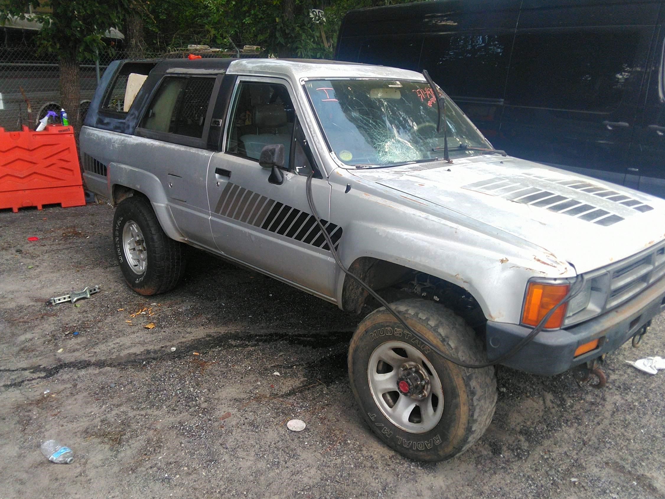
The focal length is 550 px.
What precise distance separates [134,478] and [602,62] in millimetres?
5508

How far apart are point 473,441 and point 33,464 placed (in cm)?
223

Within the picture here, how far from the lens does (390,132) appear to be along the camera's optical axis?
3.57 m

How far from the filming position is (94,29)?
28.7ft

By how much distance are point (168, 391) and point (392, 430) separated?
4.84ft

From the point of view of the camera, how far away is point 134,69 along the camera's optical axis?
504 cm

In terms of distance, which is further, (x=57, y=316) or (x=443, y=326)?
(x=57, y=316)

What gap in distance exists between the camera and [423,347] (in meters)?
2.70

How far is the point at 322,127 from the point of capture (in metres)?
3.35

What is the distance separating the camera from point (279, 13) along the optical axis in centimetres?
1005

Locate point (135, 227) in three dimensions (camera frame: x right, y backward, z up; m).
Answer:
(-1.69, -4.82, 0.19)

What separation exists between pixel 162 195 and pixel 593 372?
129 inches

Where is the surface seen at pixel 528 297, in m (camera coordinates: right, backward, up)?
(0.84, -2.36, -0.21)

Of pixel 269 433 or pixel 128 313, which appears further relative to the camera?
pixel 128 313

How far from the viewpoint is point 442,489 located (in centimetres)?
273

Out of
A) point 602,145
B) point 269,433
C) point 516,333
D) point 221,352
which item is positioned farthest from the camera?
point 602,145

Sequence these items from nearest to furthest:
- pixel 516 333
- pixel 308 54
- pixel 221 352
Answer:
pixel 516 333 → pixel 221 352 → pixel 308 54

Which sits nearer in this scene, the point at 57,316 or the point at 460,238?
the point at 460,238

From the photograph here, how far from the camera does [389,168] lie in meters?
3.32

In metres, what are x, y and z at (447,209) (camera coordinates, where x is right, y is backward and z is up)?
(0.57, -2.74, 0.20)

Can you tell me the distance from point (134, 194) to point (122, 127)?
578 millimetres

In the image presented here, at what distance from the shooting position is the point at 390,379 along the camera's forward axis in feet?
9.75

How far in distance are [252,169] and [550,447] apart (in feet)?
8.03
